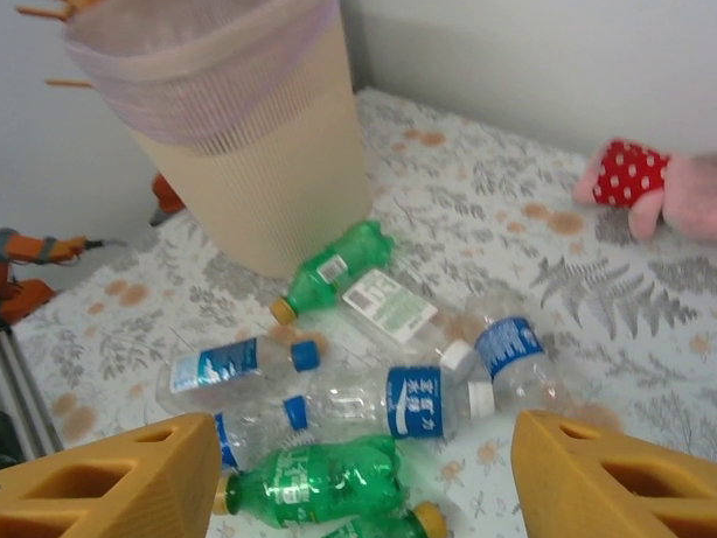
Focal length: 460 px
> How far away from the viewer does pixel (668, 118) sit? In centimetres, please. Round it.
about 55 centimetres
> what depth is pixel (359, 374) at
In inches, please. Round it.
about 16 inches
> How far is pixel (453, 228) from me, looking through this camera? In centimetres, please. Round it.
about 59 centimetres
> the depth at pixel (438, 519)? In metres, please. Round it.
about 0.35 metres
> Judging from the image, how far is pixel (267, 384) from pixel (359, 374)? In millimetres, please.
about 99 millimetres
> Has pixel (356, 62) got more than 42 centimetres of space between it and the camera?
yes
